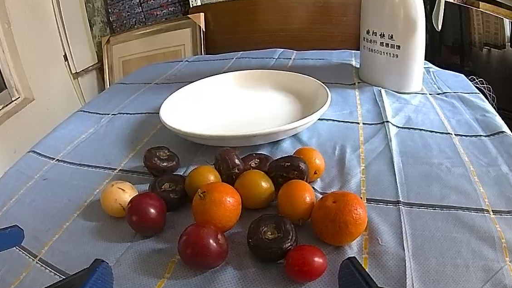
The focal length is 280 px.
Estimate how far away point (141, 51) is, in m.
1.369
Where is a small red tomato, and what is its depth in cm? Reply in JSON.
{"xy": [304, 260], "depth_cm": 19.1}
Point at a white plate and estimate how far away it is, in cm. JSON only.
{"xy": [238, 108], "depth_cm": 44.6}
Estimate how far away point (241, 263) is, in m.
0.224
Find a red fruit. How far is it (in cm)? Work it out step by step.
Pixel: (201, 246)
Endpoints: (177, 246), (227, 246)
Span in pixels = 227 - 177 = 50 px
True span ≈ 3.9 cm
Depth = focal length × true span / span in pixels = 280 × 3.9 / 50 = 21.8 cm
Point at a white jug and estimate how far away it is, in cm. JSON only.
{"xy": [393, 12], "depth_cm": 37.2}
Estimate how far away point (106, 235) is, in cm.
27.2
